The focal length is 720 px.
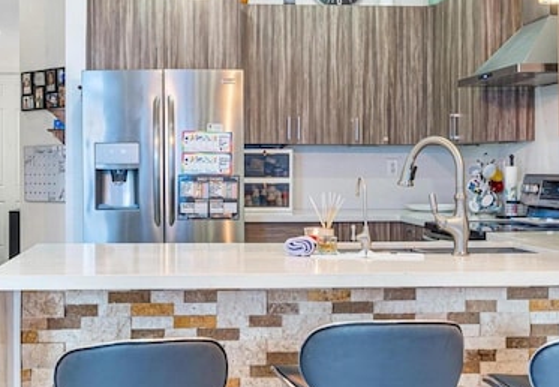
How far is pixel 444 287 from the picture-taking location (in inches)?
84.5

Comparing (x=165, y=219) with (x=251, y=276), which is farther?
(x=165, y=219)

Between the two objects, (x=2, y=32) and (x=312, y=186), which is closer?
(x=312, y=186)

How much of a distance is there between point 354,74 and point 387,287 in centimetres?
304

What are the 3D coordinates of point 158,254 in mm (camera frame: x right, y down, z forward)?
(-398, 199, 2352)

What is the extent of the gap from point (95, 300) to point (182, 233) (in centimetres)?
194

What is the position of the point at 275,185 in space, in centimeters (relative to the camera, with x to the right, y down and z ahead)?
(-3, -6, 501)

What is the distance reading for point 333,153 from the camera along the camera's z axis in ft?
17.2

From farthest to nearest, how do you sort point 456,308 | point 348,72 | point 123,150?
1. point 348,72
2. point 123,150
3. point 456,308

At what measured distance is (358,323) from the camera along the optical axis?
172 cm

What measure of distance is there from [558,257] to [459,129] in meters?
2.30

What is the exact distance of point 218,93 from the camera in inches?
162

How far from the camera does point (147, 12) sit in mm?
4408

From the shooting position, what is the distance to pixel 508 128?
4.36 meters

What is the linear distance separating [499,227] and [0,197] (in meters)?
6.39

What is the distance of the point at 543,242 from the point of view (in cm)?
306

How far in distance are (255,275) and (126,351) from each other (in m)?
0.47

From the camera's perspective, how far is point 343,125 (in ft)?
16.0

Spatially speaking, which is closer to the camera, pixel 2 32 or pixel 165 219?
pixel 165 219

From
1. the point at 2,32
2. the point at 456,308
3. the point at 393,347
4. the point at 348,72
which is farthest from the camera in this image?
the point at 2,32

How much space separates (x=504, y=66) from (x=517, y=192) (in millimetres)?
1000

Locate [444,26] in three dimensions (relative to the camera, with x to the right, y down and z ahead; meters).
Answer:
(1.07, -1.09, 4.81)

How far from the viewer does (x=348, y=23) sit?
4.87 meters
